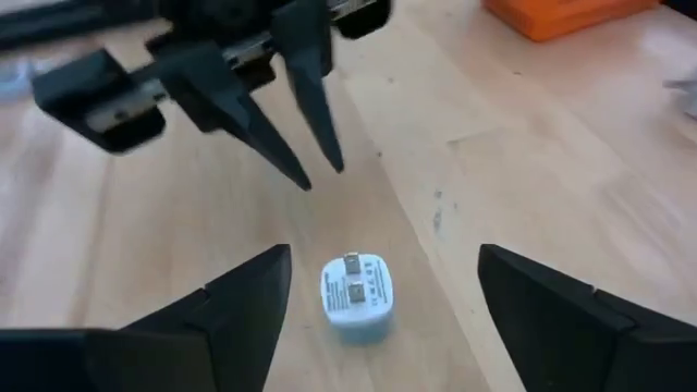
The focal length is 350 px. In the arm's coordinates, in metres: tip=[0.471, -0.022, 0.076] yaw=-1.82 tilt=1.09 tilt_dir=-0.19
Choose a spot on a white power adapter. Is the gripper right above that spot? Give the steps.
White power adapter: at (356, 279)
Spot straight below the gripper: (390, 311)
Error right in the picture ≈ -0.013 m
Error up in the picture ≈ 0.013 m
Picture right, in the arm's axes = (cos(yaw), sin(yaw)) = (cos(-1.82), sin(-1.82)) = (-0.247, -0.969)
Picture up, in the arm's axes = (-sin(yaw), cos(yaw)) = (0.969, -0.247)
Move = error right × picture right + error up × picture up = -0.013 × (-0.247, -0.969) + 0.013 × (0.969, -0.247) = (0.016, 0.009) m
New position = tip + move = (0.471, -0.022) + (0.016, 0.009) = (0.487, -0.013) m
Distance to move = √(0.016² + 0.009²) = 0.018 m
Lined up (within 0.02 m)? 0.018 < 0.02, so yes
